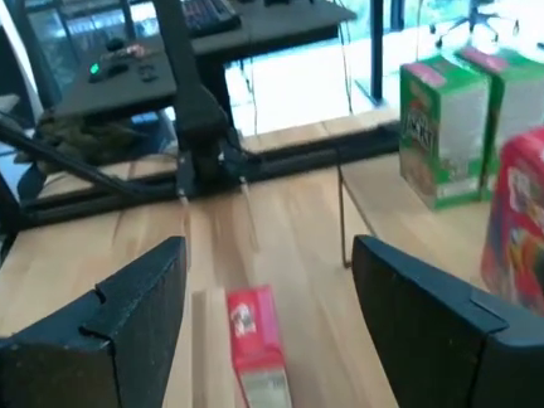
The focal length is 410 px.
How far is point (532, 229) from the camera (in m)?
0.230
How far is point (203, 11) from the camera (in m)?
1.124
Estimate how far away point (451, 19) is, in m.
3.430
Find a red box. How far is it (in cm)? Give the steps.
Location: (257, 351)
Opposite edges: (232, 353), (281, 346)
Size in the image = sqrt((281 - 232)^2 + (353 - 346)^2) = 49 px
Physical size: about 3.9 cm
Depth = focal length * physical size / size in the image = 410 * 3.9 / 49 = 32.6 cm
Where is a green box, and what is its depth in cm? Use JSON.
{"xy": [523, 76], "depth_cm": 30.5}
